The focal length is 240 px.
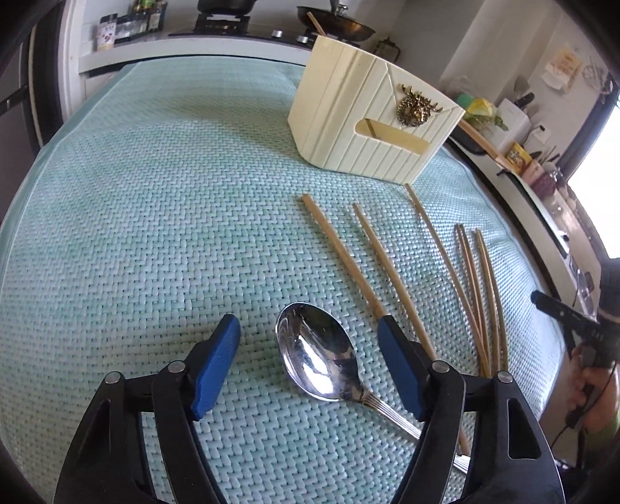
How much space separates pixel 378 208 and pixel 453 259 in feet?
0.338

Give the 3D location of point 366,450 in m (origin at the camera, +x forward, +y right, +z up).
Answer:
(0.100, 0.033, -0.110)

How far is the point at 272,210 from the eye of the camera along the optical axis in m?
0.179

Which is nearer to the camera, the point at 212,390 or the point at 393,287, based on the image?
the point at 212,390

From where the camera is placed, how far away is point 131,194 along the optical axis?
14.4 centimetres

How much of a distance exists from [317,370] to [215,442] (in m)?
0.065

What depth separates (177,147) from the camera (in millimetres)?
188

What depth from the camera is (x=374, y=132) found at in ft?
0.660

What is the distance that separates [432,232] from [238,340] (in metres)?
0.209

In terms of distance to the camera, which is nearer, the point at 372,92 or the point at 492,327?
the point at 372,92

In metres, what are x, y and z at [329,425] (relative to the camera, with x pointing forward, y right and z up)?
(0.106, 0.012, -0.091)

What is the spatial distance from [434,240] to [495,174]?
44.9 centimetres

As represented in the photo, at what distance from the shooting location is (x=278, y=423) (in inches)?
3.92

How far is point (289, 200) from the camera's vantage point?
0.626ft

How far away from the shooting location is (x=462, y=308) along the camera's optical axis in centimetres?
18.4

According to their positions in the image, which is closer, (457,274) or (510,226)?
(457,274)

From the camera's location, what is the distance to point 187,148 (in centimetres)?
19.2

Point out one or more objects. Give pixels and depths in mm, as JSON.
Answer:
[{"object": "steel spoon", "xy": [318, 353], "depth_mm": 108}, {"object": "pale green woven mat", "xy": [135, 193], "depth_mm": 146}, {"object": "cream ribbed holder box", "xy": [364, 116], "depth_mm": 183}]
